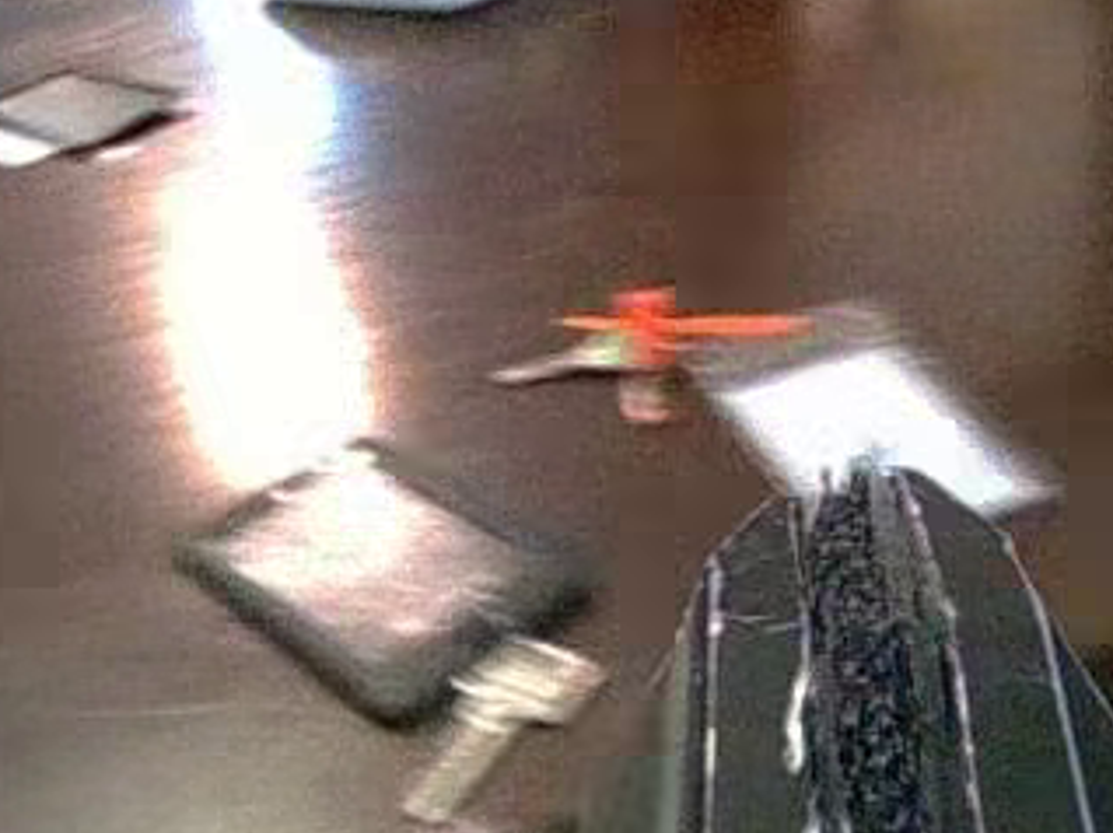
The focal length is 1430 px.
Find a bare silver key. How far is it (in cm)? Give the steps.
Position in the image: (530, 680)
Edge pixels: (413, 783), (572, 651)
Span in pixels = √((572 - 413)² + (783 - 651)²) = 207 px
True span ≈ 4.5 cm
Distance = focal length × true span / span in pixels = 1430 × 4.5 / 207 = 31.1 cm
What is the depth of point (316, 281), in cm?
47.3
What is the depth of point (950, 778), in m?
0.074
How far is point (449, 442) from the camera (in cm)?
39.2
